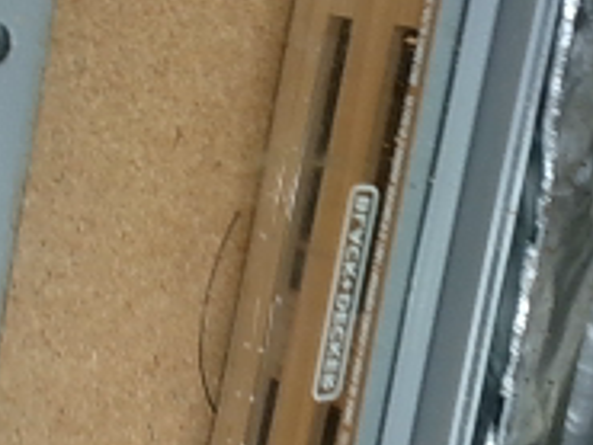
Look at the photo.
farther object (the spot at (x=411, y=395) | the spot at (x=559, y=283))	the spot at (x=559, y=283)
distance between the spot at (x=556, y=33) and the spot at (x=328, y=366)	117 mm
camera depth of the spot at (x=556, y=33)	284 mm
the spot at (x=232, y=136) depth	312 mm
the spot at (x=450, y=360) depth (from camera)	299 mm
the spot at (x=149, y=331) distance from viewpoint	304 mm
range to the spot at (x=328, y=366)	274 mm
Euclidean distance the spot at (x=149, y=331) to the spot at (x=559, y=283)	170 mm
